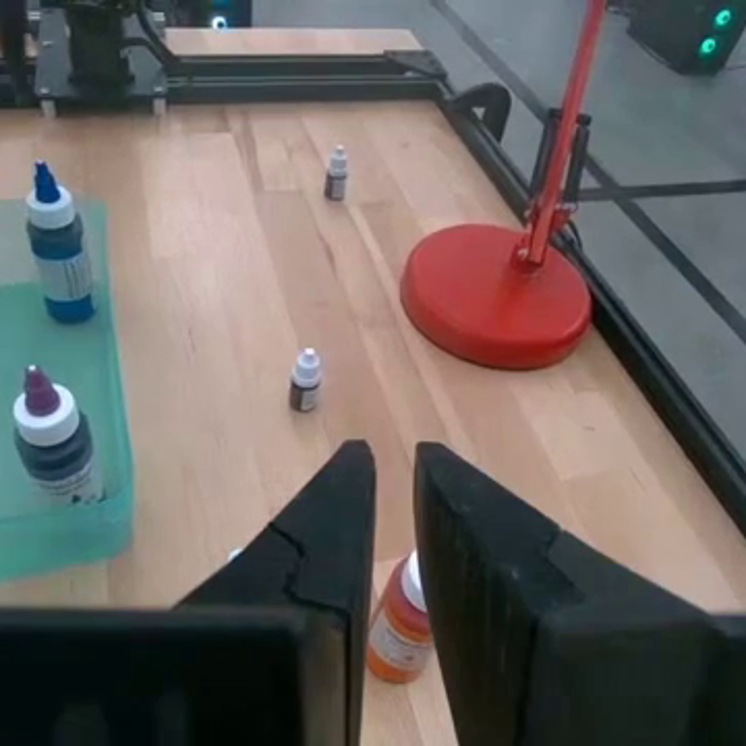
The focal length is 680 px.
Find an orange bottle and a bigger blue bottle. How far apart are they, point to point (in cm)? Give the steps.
Orange bottle: at (400, 643), depth ~ 31.0 cm
Bigger blue bottle: at (54, 231), depth ~ 41.9 cm
Offset in the image plane ~ 29.4 cm
Depth offset = 41.9 - 31.0 = 10.9 cm
Straight-line distance = sqrt(offset in the image plane**2 + depth offset**2) = sqrt(29.4**2 + 10.9**2) = 31.4 cm
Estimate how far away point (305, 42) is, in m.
0.821
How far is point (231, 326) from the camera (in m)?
0.492
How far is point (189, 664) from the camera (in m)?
0.036
